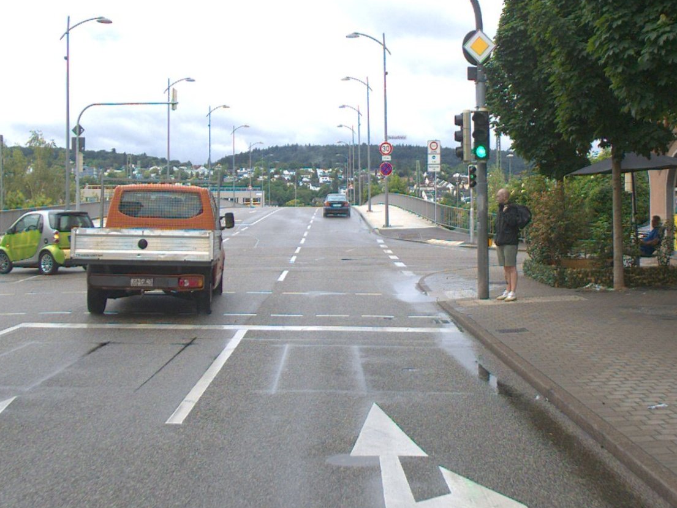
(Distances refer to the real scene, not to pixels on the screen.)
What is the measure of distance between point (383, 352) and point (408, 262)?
704 inches

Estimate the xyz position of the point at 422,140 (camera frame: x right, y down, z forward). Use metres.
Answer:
(3.91, -5.08, 45.92)

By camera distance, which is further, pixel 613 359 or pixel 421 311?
pixel 421 311

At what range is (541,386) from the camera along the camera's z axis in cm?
883

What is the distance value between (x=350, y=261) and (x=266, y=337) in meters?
16.6

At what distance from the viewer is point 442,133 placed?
1799 inches

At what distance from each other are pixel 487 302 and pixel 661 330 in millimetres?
4947

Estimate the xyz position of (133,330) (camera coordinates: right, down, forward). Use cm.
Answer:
(-272, 97, 1328)

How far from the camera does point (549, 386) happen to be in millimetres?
8651

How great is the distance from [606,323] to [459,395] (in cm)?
454

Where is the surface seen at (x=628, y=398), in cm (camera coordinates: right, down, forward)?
(229, 108, 780)

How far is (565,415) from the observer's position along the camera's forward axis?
763cm

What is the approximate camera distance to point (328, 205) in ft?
200

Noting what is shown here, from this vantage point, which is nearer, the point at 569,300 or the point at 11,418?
the point at 11,418

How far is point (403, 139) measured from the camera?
46.0m

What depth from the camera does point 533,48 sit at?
2149 centimetres

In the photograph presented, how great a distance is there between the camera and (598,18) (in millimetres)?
13890

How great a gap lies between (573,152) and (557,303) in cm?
744

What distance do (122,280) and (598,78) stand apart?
8890 millimetres

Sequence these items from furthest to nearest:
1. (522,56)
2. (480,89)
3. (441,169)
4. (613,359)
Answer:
(441,169), (480,89), (522,56), (613,359)

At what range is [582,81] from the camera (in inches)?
674

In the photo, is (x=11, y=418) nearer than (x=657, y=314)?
Yes

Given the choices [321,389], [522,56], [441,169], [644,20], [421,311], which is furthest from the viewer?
[441,169]
